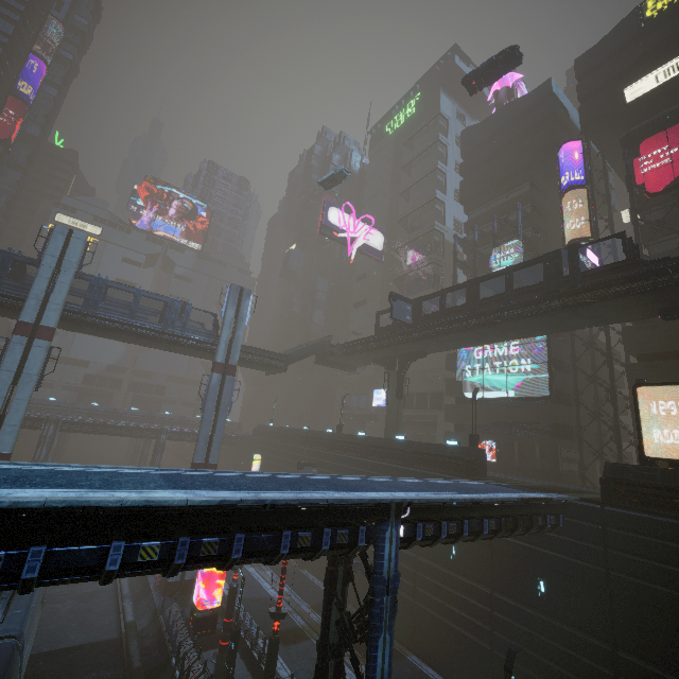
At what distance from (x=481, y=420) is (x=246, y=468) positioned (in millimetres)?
38002

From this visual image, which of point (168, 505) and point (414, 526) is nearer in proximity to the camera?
point (168, 505)

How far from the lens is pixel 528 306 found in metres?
23.5

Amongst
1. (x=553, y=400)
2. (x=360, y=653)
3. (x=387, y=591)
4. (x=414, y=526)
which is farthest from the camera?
(x=553, y=400)

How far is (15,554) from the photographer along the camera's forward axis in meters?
6.42

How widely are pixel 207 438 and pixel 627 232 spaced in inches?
3273

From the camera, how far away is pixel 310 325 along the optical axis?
246ft

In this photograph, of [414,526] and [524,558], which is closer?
[414,526]

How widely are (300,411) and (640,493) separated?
204ft

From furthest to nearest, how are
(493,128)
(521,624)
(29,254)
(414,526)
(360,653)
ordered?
(29,254) > (493,128) > (360,653) > (521,624) > (414,526)

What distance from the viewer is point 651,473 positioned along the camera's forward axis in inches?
646

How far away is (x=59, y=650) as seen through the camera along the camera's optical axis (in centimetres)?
2141

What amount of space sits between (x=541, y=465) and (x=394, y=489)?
23.0m

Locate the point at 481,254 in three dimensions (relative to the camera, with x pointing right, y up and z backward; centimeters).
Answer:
(1671, 1008, -4006)

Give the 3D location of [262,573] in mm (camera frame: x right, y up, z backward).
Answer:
(-7569, -23019, -33406)

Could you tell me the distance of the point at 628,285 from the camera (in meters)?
19.0

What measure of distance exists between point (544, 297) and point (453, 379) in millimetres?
18425

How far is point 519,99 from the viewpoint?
41219 mm

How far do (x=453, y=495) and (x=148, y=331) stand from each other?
92.5 feet

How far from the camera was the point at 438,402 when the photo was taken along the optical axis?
150ft

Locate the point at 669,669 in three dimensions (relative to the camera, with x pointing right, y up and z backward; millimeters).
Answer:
(13704, -13704, -14078)

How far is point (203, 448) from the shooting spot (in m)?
30.0

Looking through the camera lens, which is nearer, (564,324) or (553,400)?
(564,324)
